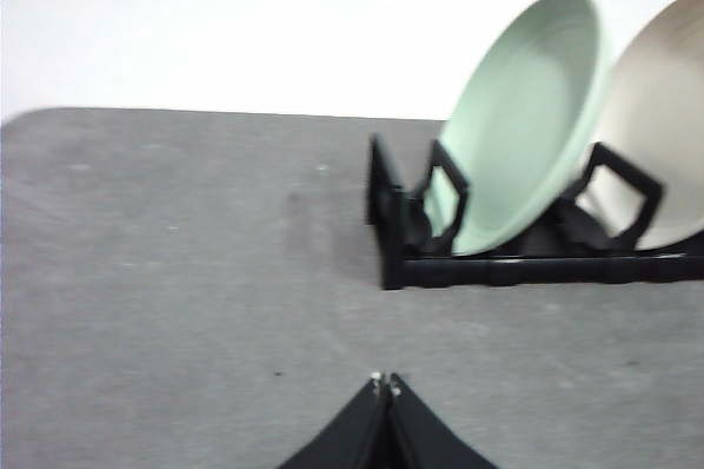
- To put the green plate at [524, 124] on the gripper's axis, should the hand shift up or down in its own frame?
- up
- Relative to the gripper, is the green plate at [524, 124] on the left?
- no
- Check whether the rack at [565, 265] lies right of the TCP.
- yes
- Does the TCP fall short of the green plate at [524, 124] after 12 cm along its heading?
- yes
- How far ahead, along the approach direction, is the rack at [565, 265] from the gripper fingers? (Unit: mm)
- 272 mm
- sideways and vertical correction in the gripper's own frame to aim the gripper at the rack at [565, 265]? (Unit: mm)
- right 137 mm / down 58 mm
